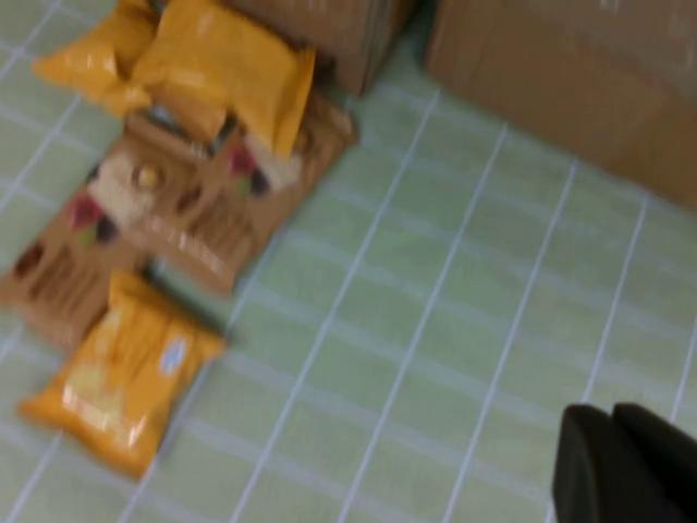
Prompt: Calculate the distance from the surface at (277, 486) to the surface at (244, 384).
Response: 0.056 m

Prompt: Between the surface at (310, 119) and the surface at (277, 486), which is at greater depth?
Response: the surface at (310, 119)

Prompt: Of the two, the surface at (621, 488) and the surface at (149, 220), which one is farther back?
Response: the surface at (149, 220)

Prompt: What's the depth to the surface at (211, 298)?
Response: 0.369 m

Prompt: Could you estimate how far the surface at (606, 281) is from the camera?
Response: 0.400 m

Prompt: Estimate depth: the surface at (244, 384).
Response: 0.355 m

